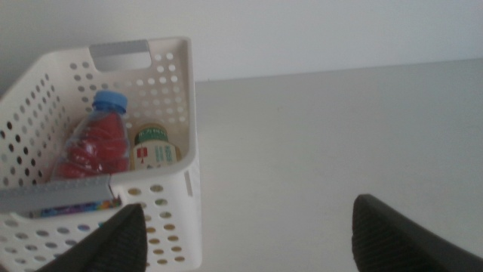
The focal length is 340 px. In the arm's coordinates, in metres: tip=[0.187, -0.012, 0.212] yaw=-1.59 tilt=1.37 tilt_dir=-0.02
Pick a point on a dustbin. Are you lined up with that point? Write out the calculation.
Dustbin: at (162, 190)
Going straight down, the gripper lands: below the picture
Offset right in the picture ~ -0.062 m
Offset up in the picture ~ 0.098 m
Picture right, in the arm's axes = (cos(yaw), sin(yaw)) = (cos(-1.59), sin(-1.59)) = (-0.019, -1.000)
Picture up, in the arm's axes = (-sin(yaw), cos(yaw)) = (1.000, -0.019)
Move = offset right * picture right + offset up * picture up = -0.062 * (-0.019, -1.000) + 0.098 * (1.000, -0.019) = (0.099, 0.060) m
New position = tip + move = (0.187, -0.012) + (0.099, 0.060) = (0.286, 0.048) m
Length of the move = sqrt(0.099**2 + 0.060**2) = 0.116 m
Lined up (within 0.02 m)? 0.116 >= 0.02, so no
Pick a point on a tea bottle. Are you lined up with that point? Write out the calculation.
Tea bottle: at (152, 148)
Going straight down, the gripper lands: below the picture
Offset right in the picture ~ -0.106 m
Offset up in the picture ~ 0.230 m
Picture right, in the arm's axes = (cos(yaw), sin(yaw)) = (cos(-1.59), sin(-1.59)) = (-0.019, -1.000)
Picture up, in the arm's axes = (-sin(yaw), cos(yaw)) = (1.000, -0.019)
Move = offset right * picture right + offset up * picture up = -0.106 * (-0.019, -1.000) + 0.230 * (1.000, -0.019) = (0.232, 0.102) m
New position = tip + move = (0.187, -0.012) + (0.232, 0.102) = (0.419, 0.090) m
Length of the move = sqrt(0.232**2 + 0.102**2) = 0.253 m
Lined up (within 0.02 m)? 0.253 >= 0.02, so no
